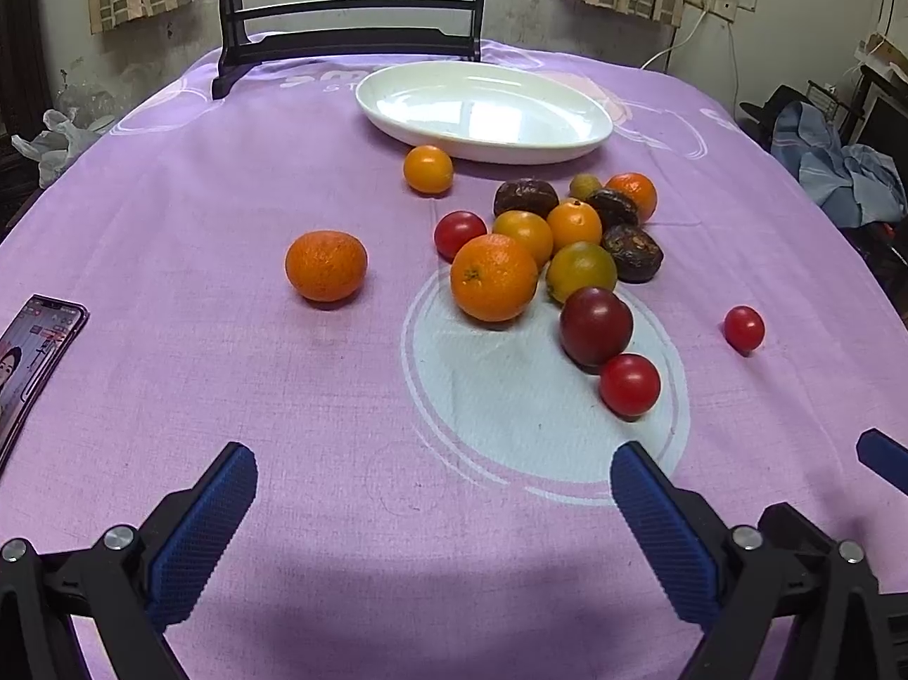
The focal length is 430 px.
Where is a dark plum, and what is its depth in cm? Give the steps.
Location: (594, 325)
Opposite edges: (569, 296), (617, 355)
Span in pixels = √((617 − 569)² + (355 − 296)²) = 76 px
Actual span ≈ 3.7 cm
Depth = focal length × actual span ÷ span in pixels = 430 × 3.7 ÷ 76 = 20.9 cm
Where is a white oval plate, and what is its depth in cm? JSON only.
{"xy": [484, 110], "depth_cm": 42.0}
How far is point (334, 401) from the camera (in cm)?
19.6
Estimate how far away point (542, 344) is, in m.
0.224
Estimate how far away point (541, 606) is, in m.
0.138
